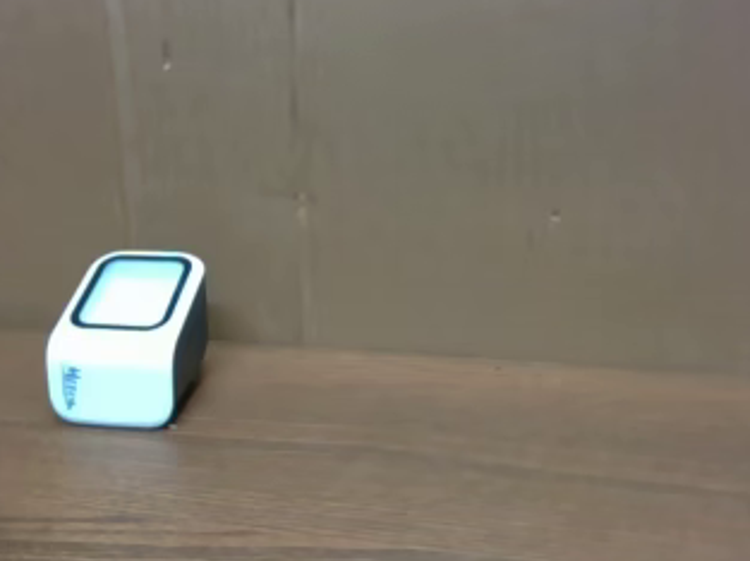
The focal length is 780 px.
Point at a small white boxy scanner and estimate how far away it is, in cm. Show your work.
Location: (130, 332)
Edges: (49, 340), (207, 340)
Size in pixels = 207 − 49 = 158 px
Real size ≈ 11.1 cm
Depth = focal length × real size / size in pixels = 780 × 11.1 / 158 = 54.8 cm
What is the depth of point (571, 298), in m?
0.589
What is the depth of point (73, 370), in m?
0.515
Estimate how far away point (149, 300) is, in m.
0.543
